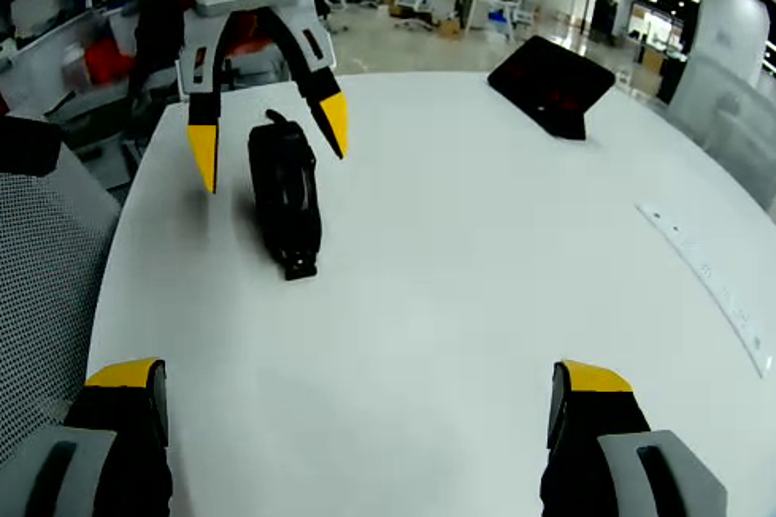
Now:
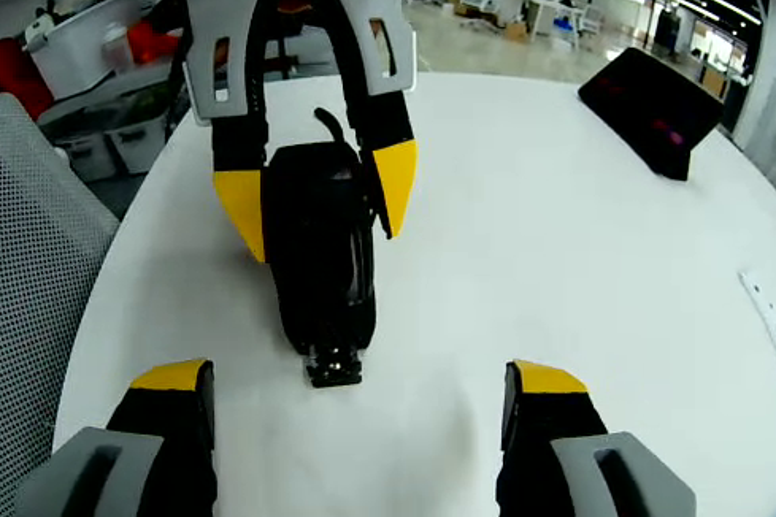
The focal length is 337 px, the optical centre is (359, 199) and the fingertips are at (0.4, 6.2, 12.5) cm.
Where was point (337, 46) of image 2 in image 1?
[283, 47]
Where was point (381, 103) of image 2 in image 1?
[318, 75]
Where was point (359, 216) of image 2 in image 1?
[306, 161]
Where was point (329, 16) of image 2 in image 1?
[276, 29]
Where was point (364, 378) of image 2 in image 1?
[318, 270]
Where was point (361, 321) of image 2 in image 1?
[312, 228]
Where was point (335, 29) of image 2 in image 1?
[281, 37]
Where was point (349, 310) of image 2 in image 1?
[303, 214]
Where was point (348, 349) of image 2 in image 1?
[306, 252]
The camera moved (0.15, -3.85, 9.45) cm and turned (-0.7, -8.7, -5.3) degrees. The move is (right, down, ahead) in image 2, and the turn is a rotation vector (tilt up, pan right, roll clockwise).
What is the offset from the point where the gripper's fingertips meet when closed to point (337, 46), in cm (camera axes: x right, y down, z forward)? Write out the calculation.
In image 1: (283, 47)
Lens distortion: too large to triangulate
Depth ≈ 14.1 cm
Right of the camera ≈ -1.0 cm
Down from the camera ≈ -6.9 cm
Offset = (right, down, depth) - fingertips = (-1.0, -6.9, 14.1) - (0.4, 6.2, 12.5) = (-1.4, -13.1, 1.6) cm
If I closed now, would that point be between the fingertips? no
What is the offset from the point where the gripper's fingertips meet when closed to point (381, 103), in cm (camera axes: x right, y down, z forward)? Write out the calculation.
In image 1: (318, 75)
Lens distortion: too large to triangulate
Depth ≈ 14.2 cm
Right of the camera ≈ 1.0 cm
Down from the camera ≈ -4.2 cm
Offset = (right, down, depth) - fingertips = (1.0, -4.2, 14.2) - (0.4, 6.2, 12.5) = (0.6, -10.4, 1.7) cm
If I closed now, would that point be between the fingertips? no
